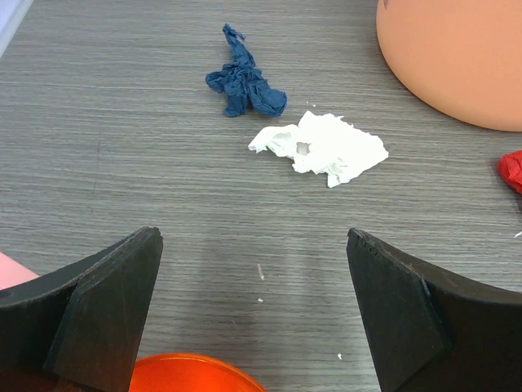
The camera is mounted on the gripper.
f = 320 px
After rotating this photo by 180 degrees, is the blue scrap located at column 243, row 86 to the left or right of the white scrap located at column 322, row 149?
right
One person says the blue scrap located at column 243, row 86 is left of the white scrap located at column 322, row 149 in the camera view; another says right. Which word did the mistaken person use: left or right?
right
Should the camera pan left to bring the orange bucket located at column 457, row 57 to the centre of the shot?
no
